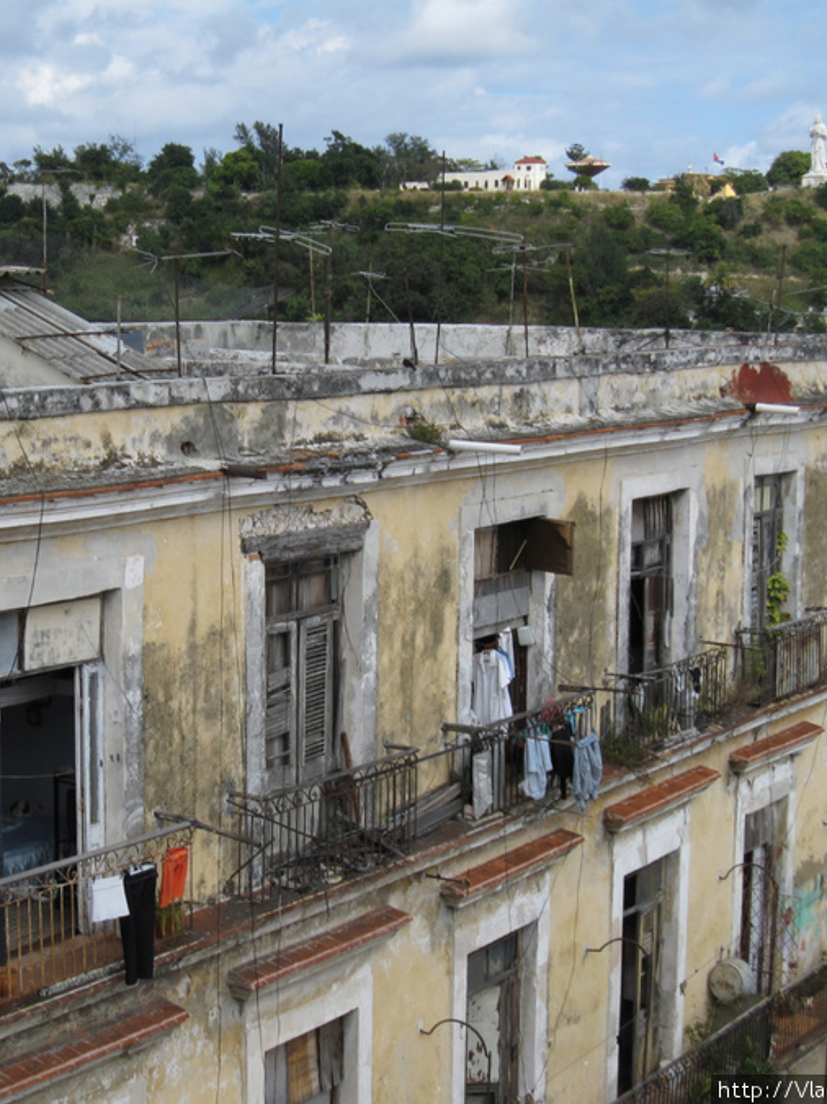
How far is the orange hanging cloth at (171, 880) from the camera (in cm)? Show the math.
Opposite edges: (175, 846), (171, 906)
Real size ≈ 37.8 cm
Apparent size = √((175 - 171)² + (906 - 846)²) = 60 px
Focal length ≈ 1530 px
Depth = focal length × real size / apparent size = 1530 × 37.8 / 60 = 963.9 cm
